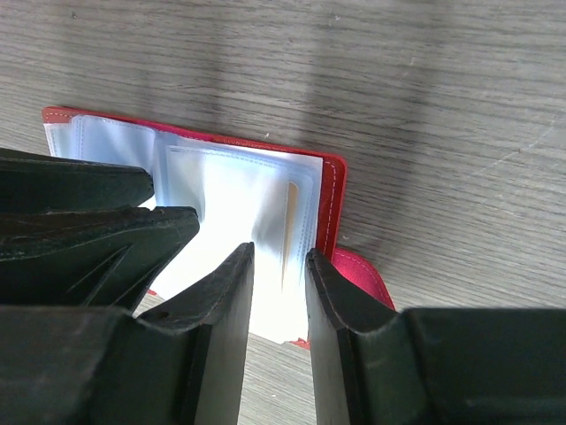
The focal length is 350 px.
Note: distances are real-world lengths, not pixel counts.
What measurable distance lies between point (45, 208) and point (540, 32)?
0.569 feet

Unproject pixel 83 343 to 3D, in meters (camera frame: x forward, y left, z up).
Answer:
(0.032, 0.019, -0.012)

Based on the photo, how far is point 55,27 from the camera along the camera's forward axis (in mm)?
158

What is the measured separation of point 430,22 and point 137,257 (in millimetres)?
125

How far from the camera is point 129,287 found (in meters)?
0.13

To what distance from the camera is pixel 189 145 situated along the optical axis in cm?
15.2

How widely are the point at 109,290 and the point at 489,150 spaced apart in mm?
139

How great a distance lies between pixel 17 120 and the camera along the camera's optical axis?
0.645 ft

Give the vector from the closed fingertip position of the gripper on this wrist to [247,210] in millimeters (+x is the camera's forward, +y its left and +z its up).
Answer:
(5, 14, 19)

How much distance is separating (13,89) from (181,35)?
11.8 cm

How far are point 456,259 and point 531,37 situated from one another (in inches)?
2.98

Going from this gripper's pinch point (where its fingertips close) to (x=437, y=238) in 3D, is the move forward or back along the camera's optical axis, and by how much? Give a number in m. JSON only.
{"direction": "back", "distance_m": 0.019}

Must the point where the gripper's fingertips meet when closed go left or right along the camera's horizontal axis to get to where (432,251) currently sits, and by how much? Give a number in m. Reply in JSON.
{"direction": "right", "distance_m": 0.060}

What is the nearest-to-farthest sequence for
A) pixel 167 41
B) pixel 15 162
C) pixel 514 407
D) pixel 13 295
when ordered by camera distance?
pixel 514 407 → pixel 13 295 → pixel 15 162 → pixel 167 41

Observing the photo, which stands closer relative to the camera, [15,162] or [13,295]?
[13,295]

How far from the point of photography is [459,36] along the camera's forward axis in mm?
102

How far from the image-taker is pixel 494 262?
126 mm

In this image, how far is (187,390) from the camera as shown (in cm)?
5.9

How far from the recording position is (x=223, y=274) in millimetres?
107

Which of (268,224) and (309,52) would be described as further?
(268,224)

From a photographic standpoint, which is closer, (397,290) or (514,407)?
(514,407)

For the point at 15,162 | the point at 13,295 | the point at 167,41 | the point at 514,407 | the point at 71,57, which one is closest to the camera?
the point at 514,407

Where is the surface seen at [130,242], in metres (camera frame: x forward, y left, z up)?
(0.119, 0.053, -0.010)

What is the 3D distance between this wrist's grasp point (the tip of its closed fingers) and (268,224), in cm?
1.4

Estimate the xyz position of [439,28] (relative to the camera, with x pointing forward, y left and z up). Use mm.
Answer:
(103, -47, 55)

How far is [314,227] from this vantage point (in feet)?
0.48

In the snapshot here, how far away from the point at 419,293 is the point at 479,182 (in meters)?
0.05
